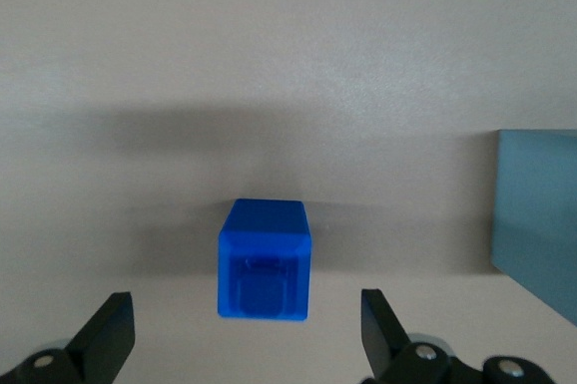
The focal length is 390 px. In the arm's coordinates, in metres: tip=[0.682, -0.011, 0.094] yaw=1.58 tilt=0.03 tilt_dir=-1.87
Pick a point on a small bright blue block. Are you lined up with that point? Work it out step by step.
Small bright blue block: pixel (263, 260)
Where the gripper would land: (255, 265)
Gap right in the image ≈ 0.003 m
Gap up in the image ≈ 0.002 m
Image right, in the arm's axes = (cos(yaw), sin(yaw)) = (cos(1.58), sin(1.58)) = (-0.009, 1.000)
Image up, in the arm's axes = (-sin(yaw), cos(yaw)) = (-1.000, -0.009)
Move = gap right * image right + gap up * image up = 0.003 * (-0.009, 1.000) + 0.002 * (-1.000, -0.009) = (-0.002, 0.003) m
Goal = tip + move = (0.682, -0.011) + (-0.002, 0.003) = (0.680, -0.008) m
Distance to move = sqrt((-0.002)^2 + 0.003^2) = 0.004 m
Lined up (within 0.02 m)? 0.004 < 0.02, so yes
